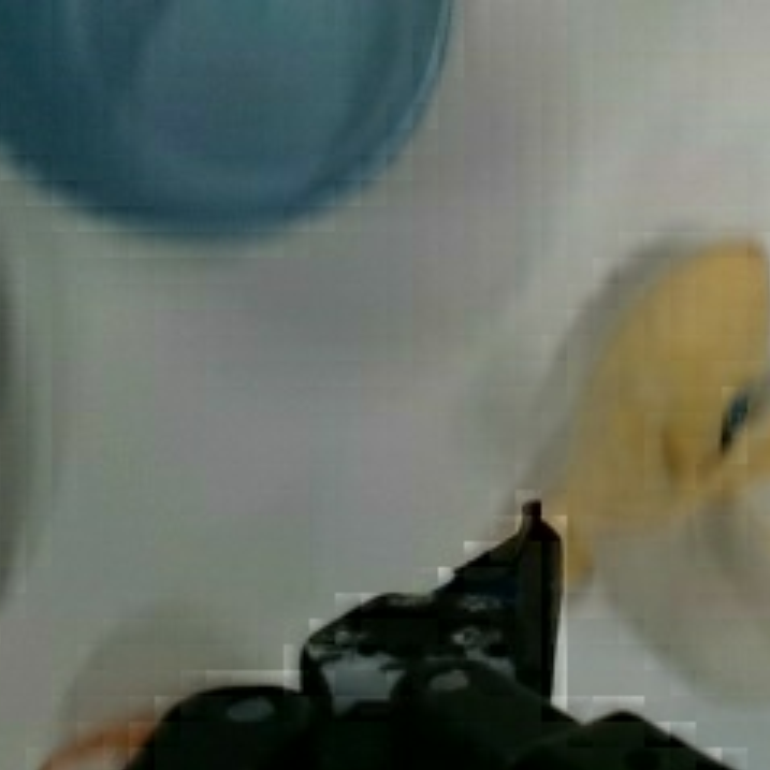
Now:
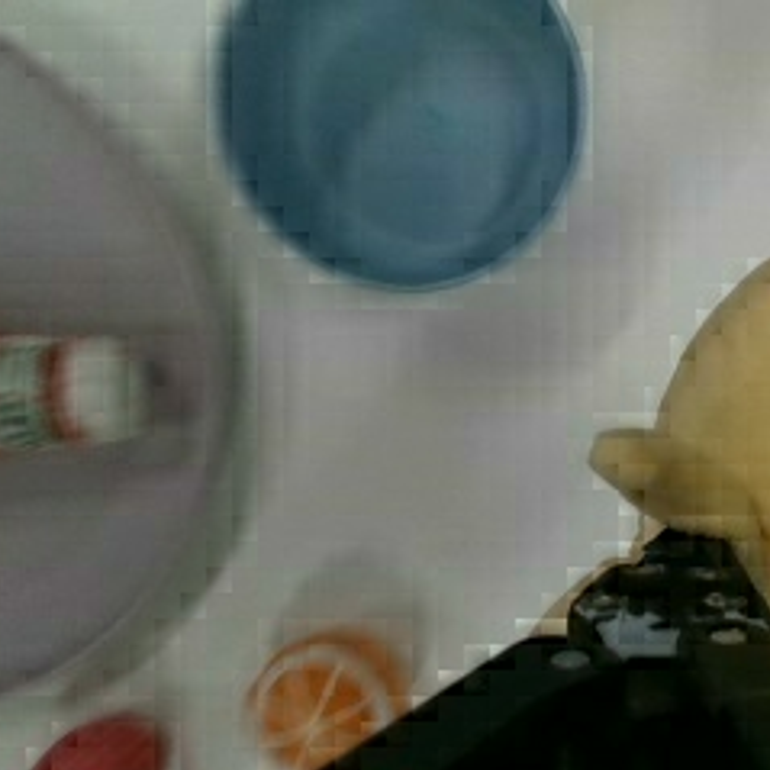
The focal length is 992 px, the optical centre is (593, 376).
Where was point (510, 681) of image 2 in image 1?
on the gripper
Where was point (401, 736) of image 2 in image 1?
on the gripper
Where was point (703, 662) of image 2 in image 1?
on the gripper
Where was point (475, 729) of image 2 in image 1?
on the gripper
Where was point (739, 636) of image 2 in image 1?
on the gripper
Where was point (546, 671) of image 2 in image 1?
on the gripper
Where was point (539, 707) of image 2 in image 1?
on the gripper
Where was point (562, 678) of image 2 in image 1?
on the gripper
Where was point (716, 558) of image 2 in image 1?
on the gripper
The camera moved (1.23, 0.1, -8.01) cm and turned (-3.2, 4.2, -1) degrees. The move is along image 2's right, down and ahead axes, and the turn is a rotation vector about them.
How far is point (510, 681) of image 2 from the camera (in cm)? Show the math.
Same point in image 1: it moves with the camera, so can't triangulate
Depth ≈ 10.4 cm
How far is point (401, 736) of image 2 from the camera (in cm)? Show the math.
Same point in image 1: it moves with the camera, so can't triangulate
Depth ≈ 9.4 cm
